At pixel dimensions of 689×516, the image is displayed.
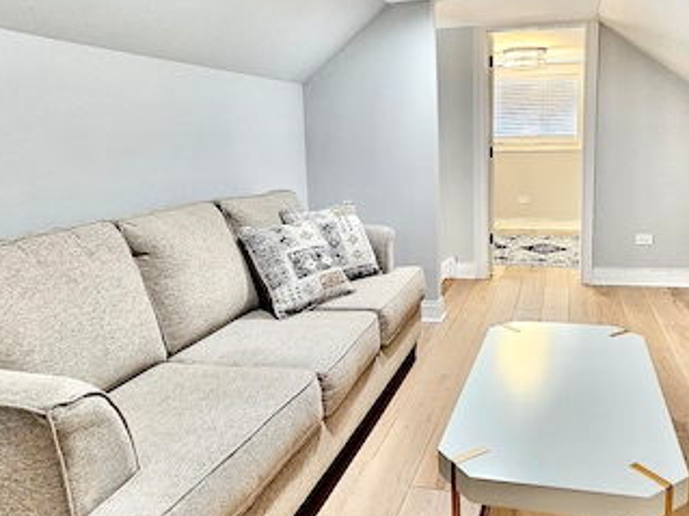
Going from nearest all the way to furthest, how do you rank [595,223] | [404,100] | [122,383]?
[122,383]
[404,100]
[595,223]

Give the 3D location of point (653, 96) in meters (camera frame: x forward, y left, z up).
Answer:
(4.08, -2.34, 1.22)

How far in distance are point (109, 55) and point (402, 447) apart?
1958 mm

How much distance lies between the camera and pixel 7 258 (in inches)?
72.4

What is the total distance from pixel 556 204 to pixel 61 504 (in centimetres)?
655

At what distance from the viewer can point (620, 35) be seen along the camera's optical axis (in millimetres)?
4062

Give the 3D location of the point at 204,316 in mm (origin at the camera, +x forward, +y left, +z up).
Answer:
(2432, 517, -215)

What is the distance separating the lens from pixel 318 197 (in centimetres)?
399

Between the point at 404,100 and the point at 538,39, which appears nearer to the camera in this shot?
the point at 404,100

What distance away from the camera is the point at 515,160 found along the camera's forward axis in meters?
6.97

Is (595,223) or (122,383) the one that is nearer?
(122,383)

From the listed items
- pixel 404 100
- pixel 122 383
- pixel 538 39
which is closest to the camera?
pixel 122 383

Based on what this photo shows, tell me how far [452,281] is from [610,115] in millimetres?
1823

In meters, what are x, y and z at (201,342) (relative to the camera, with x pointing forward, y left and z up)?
(2.38, 0.51, -0.31)

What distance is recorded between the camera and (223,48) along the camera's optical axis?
2.97 metres

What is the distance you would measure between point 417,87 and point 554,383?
7.50 feet

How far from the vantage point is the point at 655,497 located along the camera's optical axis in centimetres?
121

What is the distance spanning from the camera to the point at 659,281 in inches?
172

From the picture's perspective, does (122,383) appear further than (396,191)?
No

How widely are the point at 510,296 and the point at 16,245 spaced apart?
3.32 meters

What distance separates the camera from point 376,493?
2.13 m

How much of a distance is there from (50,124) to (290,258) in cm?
104

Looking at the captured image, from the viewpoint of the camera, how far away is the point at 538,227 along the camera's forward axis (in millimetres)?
7053
